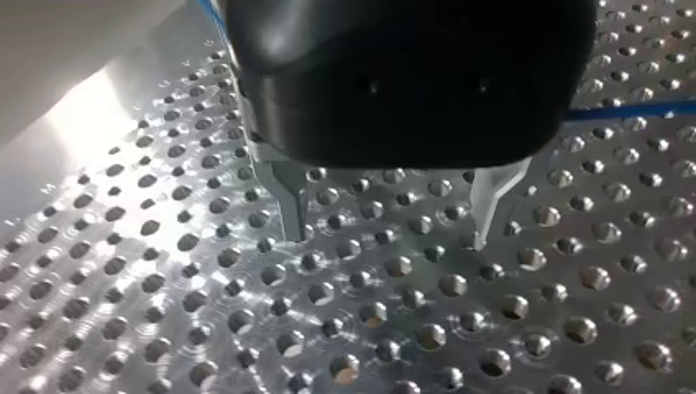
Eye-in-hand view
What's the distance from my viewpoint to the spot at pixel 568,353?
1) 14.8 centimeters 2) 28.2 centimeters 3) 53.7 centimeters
1
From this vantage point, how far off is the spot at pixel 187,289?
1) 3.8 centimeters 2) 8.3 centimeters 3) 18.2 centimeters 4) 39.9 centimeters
3
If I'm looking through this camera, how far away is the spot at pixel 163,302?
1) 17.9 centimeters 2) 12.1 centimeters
1
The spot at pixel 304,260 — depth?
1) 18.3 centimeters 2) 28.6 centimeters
1
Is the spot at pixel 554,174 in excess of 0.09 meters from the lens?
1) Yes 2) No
1
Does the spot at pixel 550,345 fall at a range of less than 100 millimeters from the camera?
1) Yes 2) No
2
